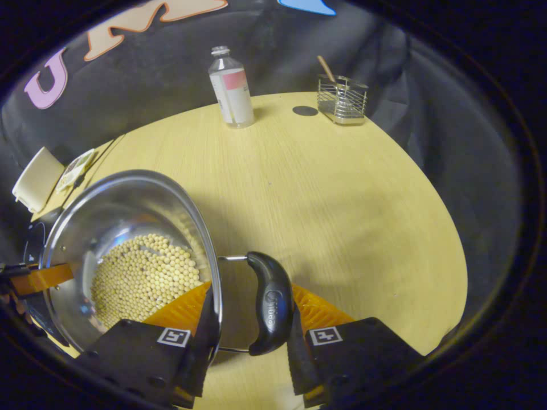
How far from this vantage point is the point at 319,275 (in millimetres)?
171

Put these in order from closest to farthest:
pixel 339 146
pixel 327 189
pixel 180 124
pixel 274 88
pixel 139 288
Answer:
pixel 139 288
pixel 327 189
pixel 339 146
pixel 180 124
pixel 274 88

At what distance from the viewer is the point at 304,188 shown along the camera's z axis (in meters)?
0.233

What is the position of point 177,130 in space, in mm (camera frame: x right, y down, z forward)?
(-212, -199, 347)

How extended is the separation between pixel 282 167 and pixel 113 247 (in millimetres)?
279

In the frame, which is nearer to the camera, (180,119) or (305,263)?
(305,263)

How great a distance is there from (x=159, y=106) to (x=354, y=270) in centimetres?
58.1

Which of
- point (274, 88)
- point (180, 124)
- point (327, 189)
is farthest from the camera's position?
point (274, 88)

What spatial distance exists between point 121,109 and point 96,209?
398mm

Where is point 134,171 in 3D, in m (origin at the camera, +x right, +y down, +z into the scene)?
(-0.144, -0.042, 0.150)

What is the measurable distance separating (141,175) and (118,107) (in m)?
0.426

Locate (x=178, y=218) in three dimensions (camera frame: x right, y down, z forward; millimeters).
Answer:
(-91, 15, 161)

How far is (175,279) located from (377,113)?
76.3cm

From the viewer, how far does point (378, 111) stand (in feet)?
1.650

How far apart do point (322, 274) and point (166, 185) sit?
0.586 ft

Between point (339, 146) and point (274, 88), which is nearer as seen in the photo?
point (339, 146)

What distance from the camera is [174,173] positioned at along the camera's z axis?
10.28 inches

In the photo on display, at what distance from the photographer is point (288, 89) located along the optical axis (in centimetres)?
42.1

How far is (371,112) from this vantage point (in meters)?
0.513

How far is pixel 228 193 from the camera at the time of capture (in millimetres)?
232

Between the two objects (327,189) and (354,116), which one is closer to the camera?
(327,189)

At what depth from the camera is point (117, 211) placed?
0.559 feet

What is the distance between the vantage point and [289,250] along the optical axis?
187mm
